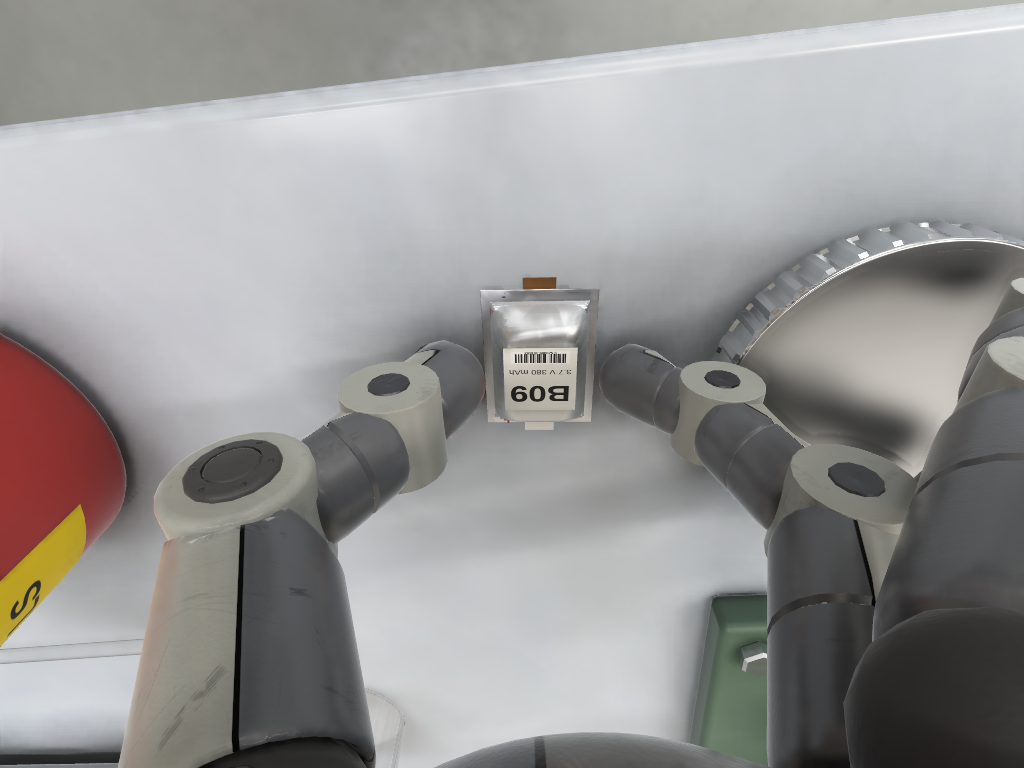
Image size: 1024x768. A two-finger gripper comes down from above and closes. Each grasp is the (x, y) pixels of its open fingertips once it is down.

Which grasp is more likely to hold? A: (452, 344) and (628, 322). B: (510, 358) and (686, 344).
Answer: A

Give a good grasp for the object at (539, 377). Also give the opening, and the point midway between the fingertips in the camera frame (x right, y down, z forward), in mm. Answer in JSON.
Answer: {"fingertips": [[457, 361], [619, 361]], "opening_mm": 52, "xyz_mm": [8, -7, 165]}

